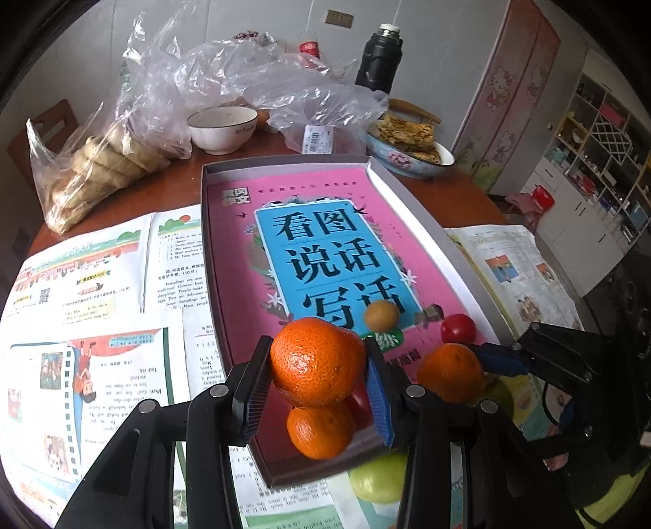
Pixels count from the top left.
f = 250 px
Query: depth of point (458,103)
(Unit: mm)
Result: About 1111mm.
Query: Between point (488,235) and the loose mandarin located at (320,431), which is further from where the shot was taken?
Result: Point (488,235).
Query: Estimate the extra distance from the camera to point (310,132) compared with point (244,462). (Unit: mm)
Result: About 162mm.
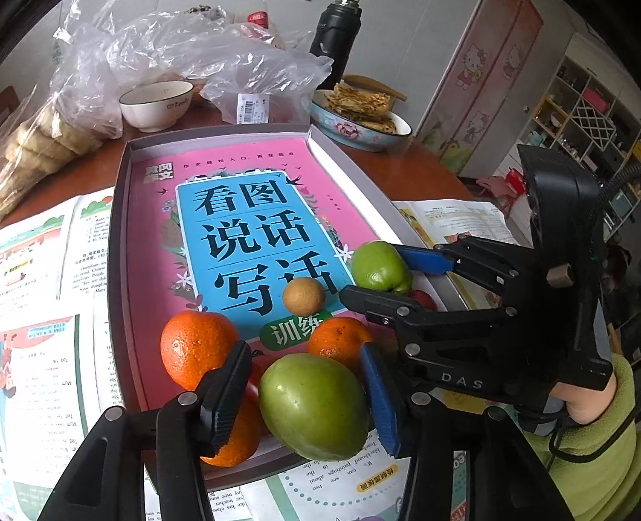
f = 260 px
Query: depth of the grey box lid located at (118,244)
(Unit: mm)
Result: About 148mm.
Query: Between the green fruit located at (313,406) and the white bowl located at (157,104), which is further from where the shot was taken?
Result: The white bowl.
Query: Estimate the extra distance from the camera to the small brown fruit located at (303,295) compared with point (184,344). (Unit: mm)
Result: About 55mm.
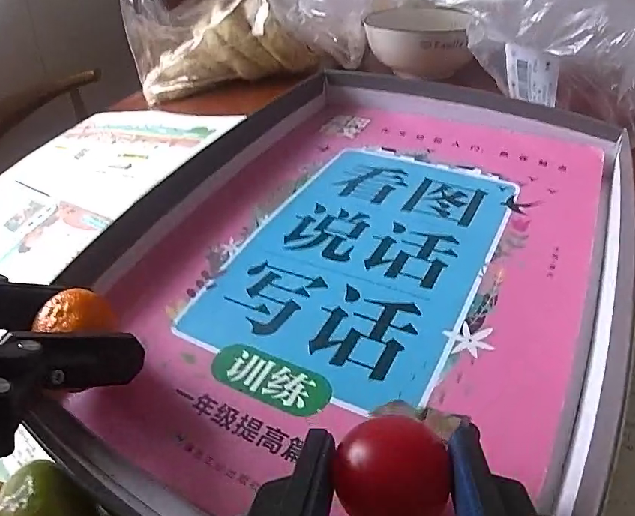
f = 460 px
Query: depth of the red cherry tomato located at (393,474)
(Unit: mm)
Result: About 100mm.
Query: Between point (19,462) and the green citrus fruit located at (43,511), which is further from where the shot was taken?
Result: Point (19,462).
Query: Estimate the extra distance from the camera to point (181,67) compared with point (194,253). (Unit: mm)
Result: About 210mm.
